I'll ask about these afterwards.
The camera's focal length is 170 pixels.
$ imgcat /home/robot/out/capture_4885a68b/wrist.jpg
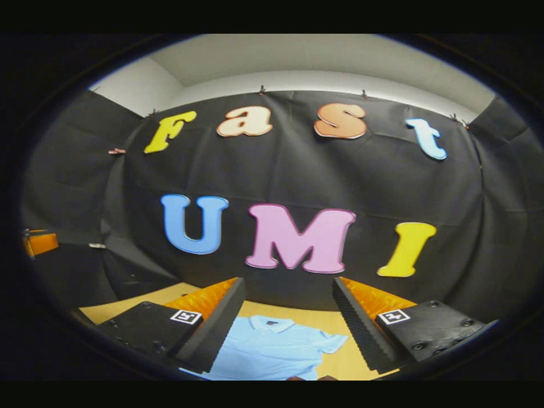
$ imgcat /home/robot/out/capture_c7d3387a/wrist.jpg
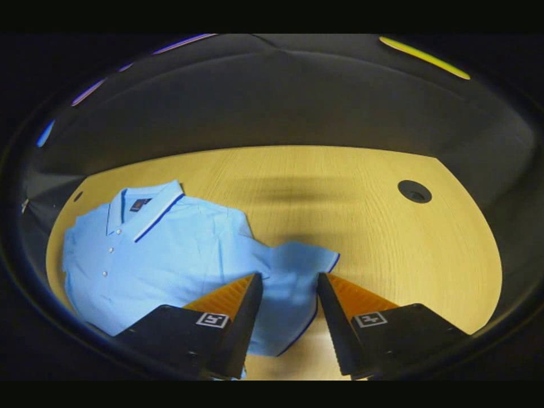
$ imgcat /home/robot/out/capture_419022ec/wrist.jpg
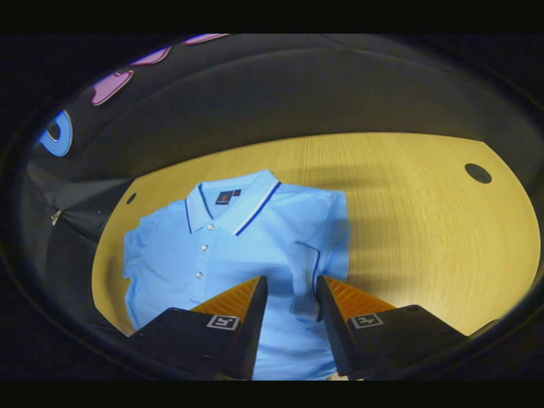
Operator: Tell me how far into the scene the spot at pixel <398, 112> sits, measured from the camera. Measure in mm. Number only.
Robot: 195
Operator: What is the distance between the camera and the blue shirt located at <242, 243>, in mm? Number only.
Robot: 218
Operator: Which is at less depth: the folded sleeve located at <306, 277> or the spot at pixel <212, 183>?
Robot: folded sleeve located at <306, 277>
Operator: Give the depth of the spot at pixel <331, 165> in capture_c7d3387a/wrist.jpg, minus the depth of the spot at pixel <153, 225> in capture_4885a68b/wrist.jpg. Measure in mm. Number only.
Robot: -438
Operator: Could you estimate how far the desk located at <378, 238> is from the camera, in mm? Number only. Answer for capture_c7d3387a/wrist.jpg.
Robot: 158
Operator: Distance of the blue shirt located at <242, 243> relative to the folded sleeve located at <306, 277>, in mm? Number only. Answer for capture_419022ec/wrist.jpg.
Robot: 98
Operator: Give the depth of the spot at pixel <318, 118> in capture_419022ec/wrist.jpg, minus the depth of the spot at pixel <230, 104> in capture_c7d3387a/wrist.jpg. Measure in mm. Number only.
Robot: 46
